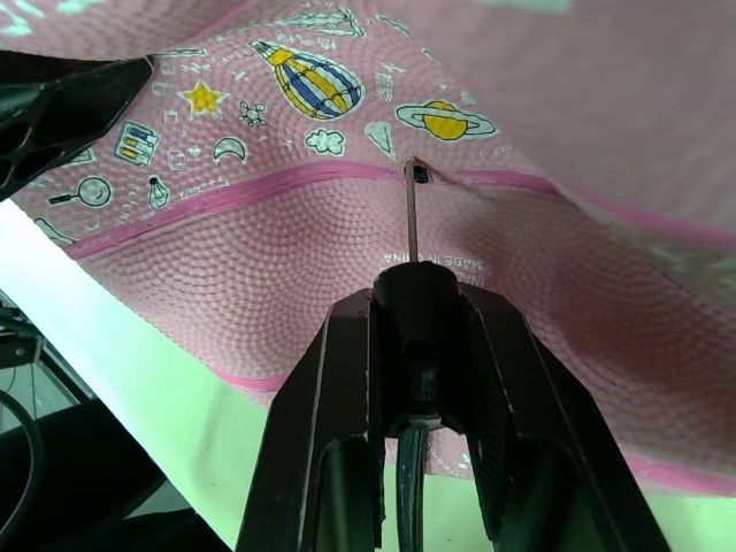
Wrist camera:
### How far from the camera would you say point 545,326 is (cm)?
10 centimetres

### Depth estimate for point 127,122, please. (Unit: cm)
11 centimetres

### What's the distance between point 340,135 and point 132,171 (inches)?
2 inches

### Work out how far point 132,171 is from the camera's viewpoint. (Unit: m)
0.11 metres

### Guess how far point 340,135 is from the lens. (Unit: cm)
11 centimetres

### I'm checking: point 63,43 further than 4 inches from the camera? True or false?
false

